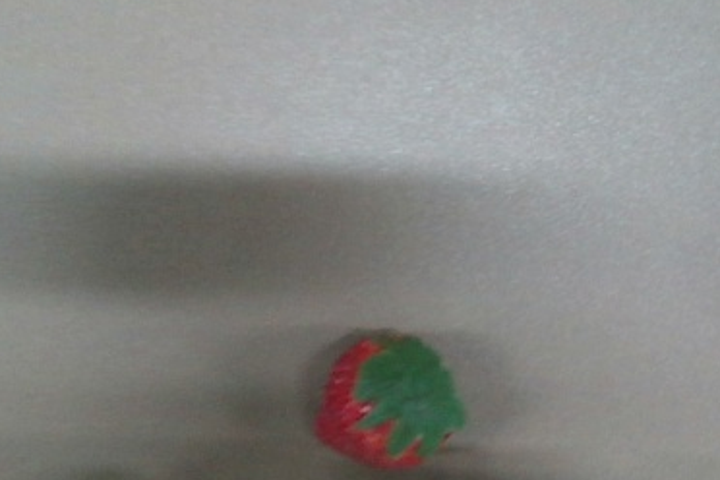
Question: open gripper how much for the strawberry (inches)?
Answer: 1.2 inches

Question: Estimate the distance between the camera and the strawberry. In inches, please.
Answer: 6.8 inches

